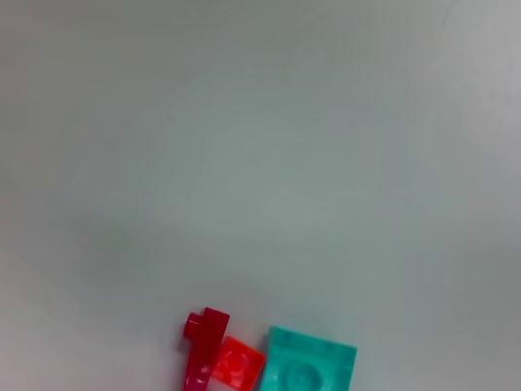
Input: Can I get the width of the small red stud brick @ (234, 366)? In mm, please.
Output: 16 mm
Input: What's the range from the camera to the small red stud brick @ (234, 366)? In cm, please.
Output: 21.3 cm
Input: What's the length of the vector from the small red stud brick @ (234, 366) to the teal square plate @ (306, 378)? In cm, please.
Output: 2.7 cm
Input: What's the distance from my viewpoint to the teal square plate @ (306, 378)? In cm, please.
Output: 21.7 cm
